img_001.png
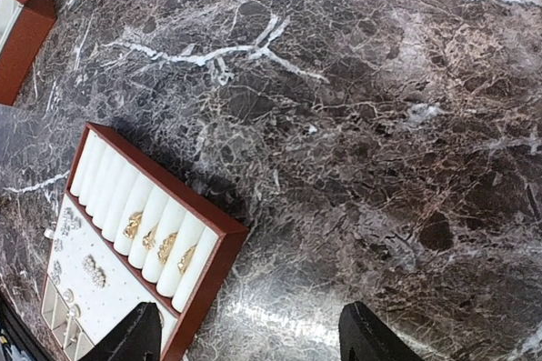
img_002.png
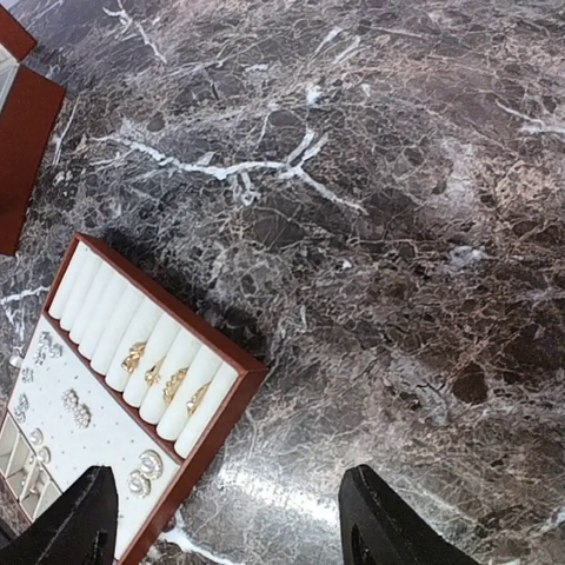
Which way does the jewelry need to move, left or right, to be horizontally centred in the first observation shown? right
